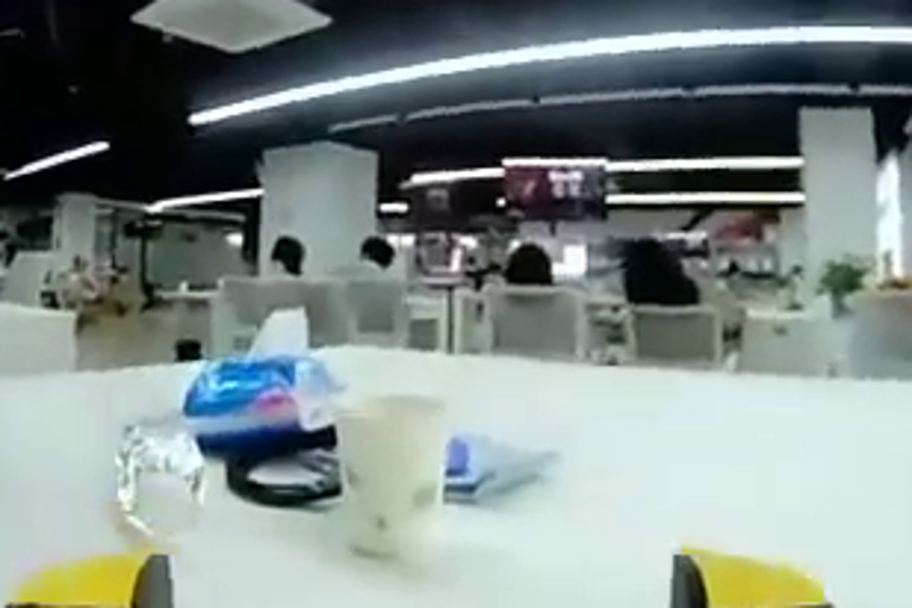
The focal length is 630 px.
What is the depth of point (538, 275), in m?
2.888
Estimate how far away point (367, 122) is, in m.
4.854
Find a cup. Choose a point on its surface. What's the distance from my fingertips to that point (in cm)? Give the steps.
Where the fingertips would meet: at (466, 538), depth ≈ 12.8 cm
Cup: at (394, 435), depth ≈ 32.0 cm
Ahead = object depth − fingertip depth = 32.0 − 12.8 = 19.2 cm
Right of the fingertips ≈ -2.2 cm
Down from the fingertips ≈ 2.4 cm
Total distance = √(ahead² + right² + down²) = √(19.2² + (-2.2)² + 2.4²) = 19.5 cm
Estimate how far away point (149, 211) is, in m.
4.954
